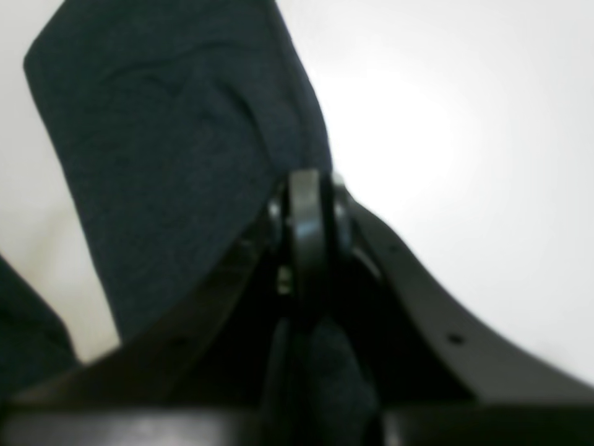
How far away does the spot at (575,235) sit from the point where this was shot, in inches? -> 3.6 inches
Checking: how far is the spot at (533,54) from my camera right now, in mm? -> 110 millimeters
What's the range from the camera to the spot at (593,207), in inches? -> 3.7 inches
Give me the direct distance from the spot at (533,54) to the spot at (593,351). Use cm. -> 9.6 centimeters
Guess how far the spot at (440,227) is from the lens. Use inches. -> 4.1 inches
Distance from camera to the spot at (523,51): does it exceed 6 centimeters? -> yes
